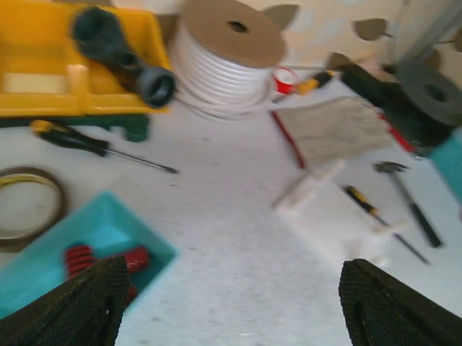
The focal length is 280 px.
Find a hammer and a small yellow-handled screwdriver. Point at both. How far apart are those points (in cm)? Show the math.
Hammer: at (390, 169), depth ≈ 53.5 cm
Small yellow-handled screwdriver: at (63, 136), depth ≈ 36.4 cm
Gap in the image plane ≈ 52.4 cm
Depth gap = 53.5 − 36.4 = 17.1 cm
Straight-line distance = √(gap in the image plane² + depth gap²) = √(52.4² + 17.1²) = 55.1 cm
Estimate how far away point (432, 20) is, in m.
0.669
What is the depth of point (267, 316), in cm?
34.6
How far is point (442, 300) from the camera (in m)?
0.429
